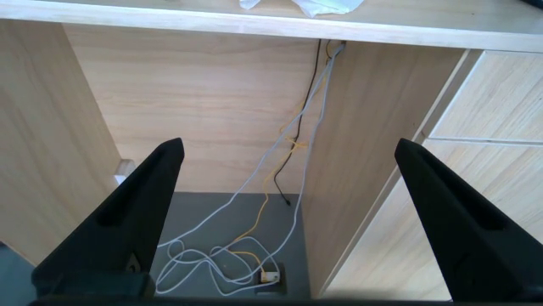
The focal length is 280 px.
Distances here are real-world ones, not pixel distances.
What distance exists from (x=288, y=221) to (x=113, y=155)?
716 mm

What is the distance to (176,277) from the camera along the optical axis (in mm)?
1050

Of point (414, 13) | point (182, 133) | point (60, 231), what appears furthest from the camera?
point (182, 133)

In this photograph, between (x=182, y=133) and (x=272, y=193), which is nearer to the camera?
(x=182, y=133)

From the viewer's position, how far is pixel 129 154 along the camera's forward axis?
3.611 ft

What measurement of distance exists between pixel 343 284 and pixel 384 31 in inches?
27.92

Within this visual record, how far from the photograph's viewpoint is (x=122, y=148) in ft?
3.533

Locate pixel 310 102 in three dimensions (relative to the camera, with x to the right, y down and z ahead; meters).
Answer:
(0.125, -0.188, 0.918)

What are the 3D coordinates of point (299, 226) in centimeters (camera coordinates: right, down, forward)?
(11.6, 26.8, 119.3)

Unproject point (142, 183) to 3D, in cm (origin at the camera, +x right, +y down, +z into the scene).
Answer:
(-4.5, 0.7, 9.9)

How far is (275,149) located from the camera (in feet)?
3.554

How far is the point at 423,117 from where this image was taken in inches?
15.65

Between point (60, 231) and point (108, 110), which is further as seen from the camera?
point (108, 110)

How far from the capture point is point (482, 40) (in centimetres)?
27.3

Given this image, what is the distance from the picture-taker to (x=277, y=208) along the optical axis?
123.4 centimetres

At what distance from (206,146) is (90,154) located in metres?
0.369

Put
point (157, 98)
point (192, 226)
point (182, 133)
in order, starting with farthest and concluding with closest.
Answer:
point (192, 226), point (182, 133), point (157, 98)

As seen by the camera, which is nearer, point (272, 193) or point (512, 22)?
point (512, 22)

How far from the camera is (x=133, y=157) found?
1.117 m

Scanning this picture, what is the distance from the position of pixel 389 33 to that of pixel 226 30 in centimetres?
15.1

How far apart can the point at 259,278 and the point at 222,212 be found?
30.6cm

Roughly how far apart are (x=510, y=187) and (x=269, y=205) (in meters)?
0.890

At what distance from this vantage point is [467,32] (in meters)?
0.267
